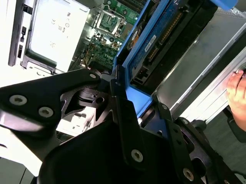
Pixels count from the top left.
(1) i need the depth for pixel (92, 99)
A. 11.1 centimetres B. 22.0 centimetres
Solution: A. 11.1 centimetres
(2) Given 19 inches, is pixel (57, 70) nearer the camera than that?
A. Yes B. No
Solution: A. Yes
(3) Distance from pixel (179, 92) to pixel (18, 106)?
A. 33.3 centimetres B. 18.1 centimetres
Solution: A. 33.3 centimetres
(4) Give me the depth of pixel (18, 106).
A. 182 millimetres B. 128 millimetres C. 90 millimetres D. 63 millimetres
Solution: D. 63 millimetres
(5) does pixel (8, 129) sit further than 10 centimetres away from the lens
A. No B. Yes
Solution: A. No
